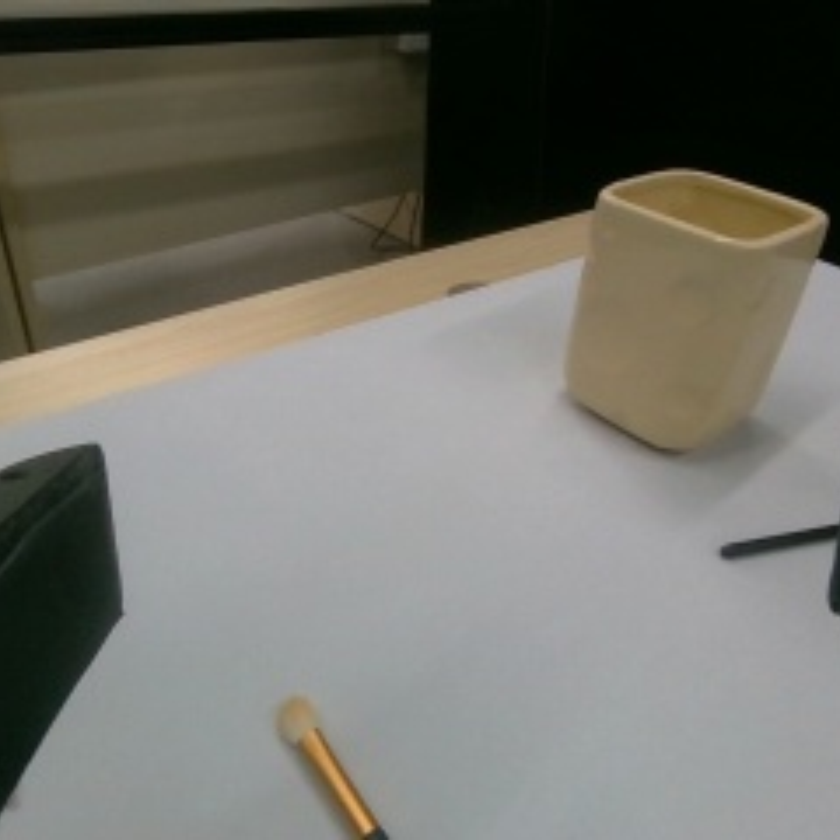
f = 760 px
Input: Not the length, the width: how wide is the cup in cm? Roughly is fine. Just the number.
Output: 10
Input: Give an estimate of the distance between the cup at <705, 246> and the brush at <299, 712>. Measure in cm. Roughly is fine. Just the number.
Output: 23
